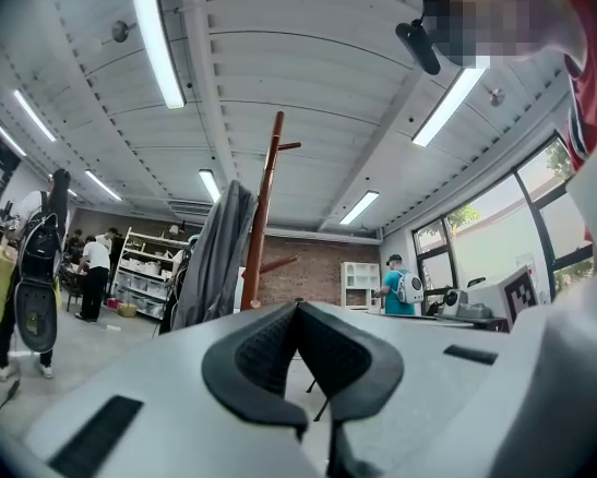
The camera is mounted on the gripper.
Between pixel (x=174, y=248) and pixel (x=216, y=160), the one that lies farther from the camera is pixel (x=174, y=248).
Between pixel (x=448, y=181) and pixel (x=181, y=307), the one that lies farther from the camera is pixel (x=448, y=181).
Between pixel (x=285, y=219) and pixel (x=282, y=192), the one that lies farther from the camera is pixel (x=285, y=219).
